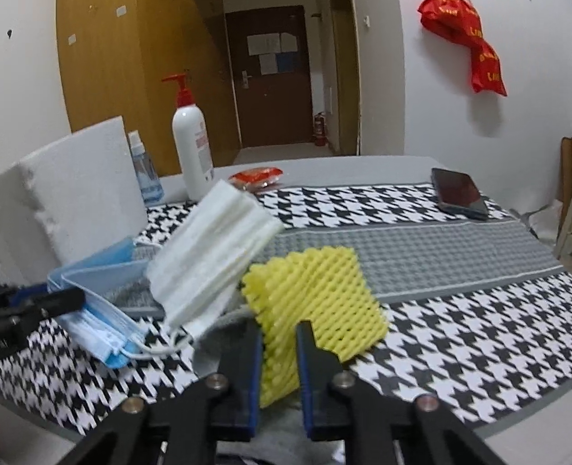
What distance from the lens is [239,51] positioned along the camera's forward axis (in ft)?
10.218

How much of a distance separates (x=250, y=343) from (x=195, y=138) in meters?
0.342

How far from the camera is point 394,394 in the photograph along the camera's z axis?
5.40 inches

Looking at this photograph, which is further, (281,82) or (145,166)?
(281,82)

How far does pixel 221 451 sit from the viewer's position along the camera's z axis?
0.111 meters

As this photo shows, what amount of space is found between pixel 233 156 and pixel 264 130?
725 millimetres

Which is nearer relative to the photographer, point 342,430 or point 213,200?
point 342,430

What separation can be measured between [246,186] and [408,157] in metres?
0.352

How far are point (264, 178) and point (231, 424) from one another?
0.375 metres

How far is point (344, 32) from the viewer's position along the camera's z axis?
82.91 inches

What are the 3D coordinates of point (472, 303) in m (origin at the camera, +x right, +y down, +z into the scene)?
(0.159, 0.057, 0.190)

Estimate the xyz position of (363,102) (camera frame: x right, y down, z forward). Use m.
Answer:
(0.555, -0.942, 1.789)

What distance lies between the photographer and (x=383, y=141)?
1.513 m

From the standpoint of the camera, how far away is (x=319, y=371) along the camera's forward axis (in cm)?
8.2

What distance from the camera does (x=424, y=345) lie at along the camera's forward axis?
16.5 centimetres

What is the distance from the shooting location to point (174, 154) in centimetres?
155.8

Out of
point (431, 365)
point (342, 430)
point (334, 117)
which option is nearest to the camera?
point (342, 430)

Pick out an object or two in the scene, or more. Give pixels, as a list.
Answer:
- yellow foam net (319,302)
